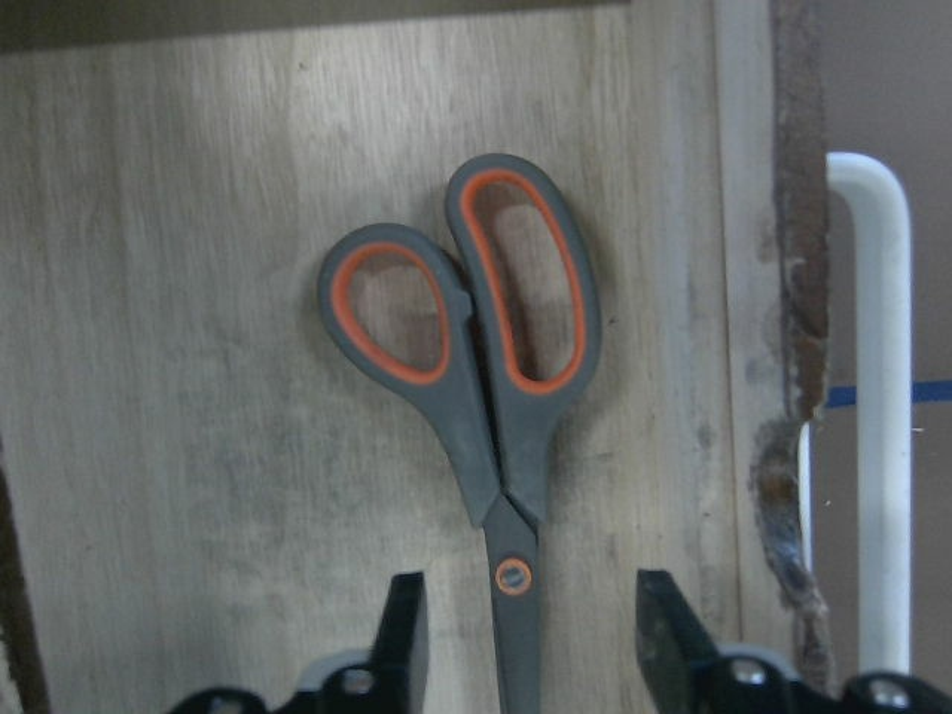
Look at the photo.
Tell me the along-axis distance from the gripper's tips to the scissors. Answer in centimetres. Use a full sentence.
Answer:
Depth-wise, along the approach, the scissors lie in front of the fingers by 5.0 centimeters.
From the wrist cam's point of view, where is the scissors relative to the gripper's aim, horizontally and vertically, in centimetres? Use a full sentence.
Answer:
Aiming the tool tip at the scissors without moving forward requires 0.8 centimeters left and 3.0 centimeters up.
